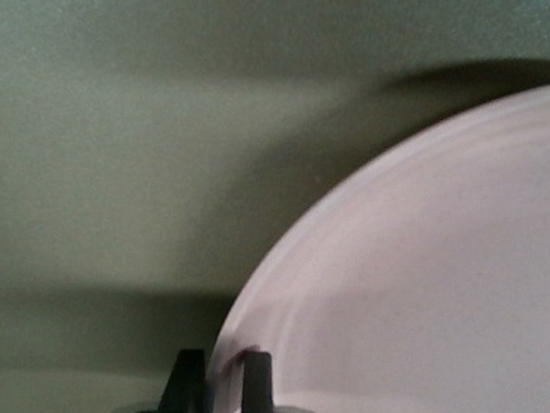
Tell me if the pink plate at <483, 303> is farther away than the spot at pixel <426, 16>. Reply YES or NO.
YES.
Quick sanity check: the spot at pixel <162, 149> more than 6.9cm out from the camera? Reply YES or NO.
YES.
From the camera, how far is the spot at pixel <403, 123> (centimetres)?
It's roughly 14.1cm from the lens.
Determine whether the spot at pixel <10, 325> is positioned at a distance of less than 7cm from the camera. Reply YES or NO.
NO.
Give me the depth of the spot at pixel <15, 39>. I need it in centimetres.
About 13.1cm.
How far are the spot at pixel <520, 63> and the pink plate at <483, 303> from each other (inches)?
Roughly 2.6in in a straight line.
